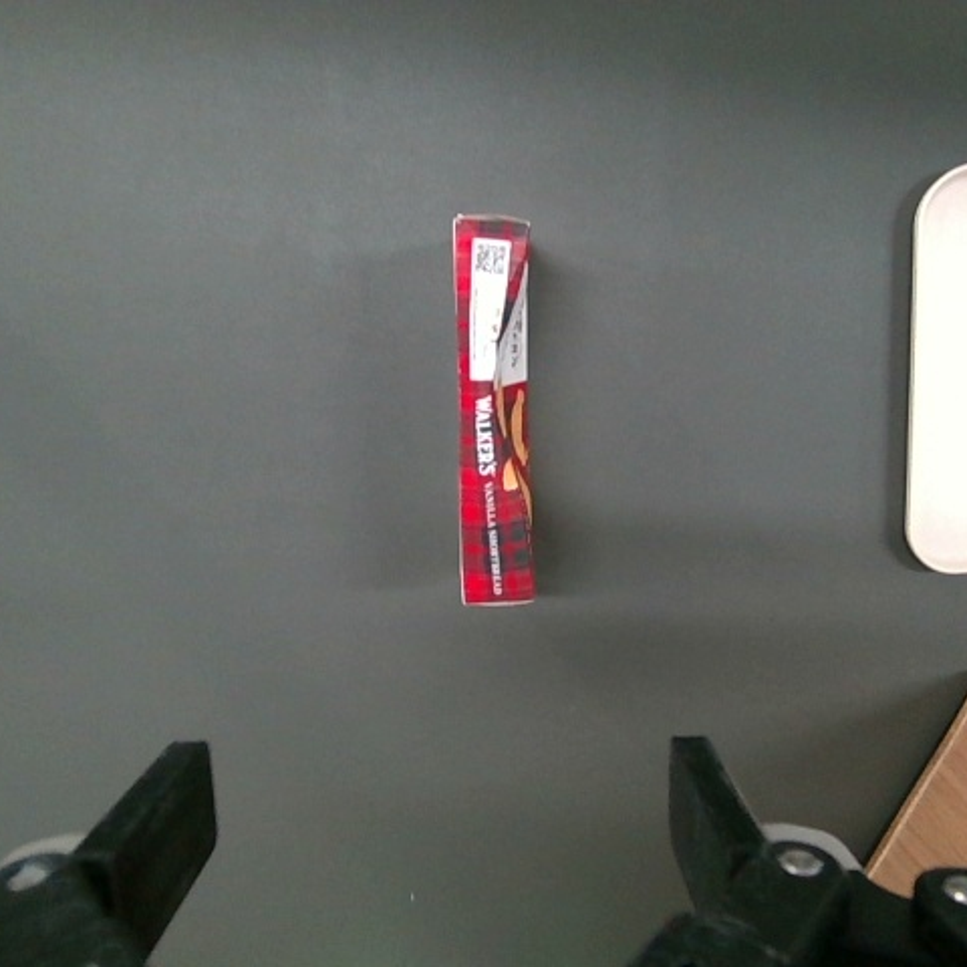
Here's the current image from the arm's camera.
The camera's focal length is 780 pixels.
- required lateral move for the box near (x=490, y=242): right
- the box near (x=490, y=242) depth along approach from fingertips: 0.256 metres
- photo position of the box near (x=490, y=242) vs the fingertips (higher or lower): higher
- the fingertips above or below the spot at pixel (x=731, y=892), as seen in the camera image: above
